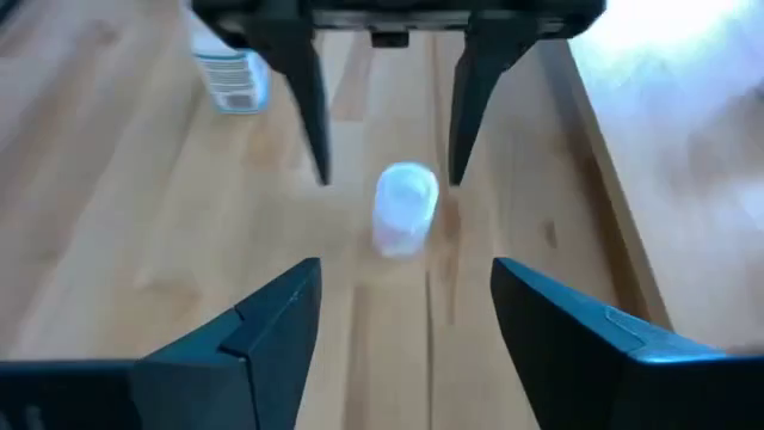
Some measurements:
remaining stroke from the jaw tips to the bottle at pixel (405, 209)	8.0 cm.
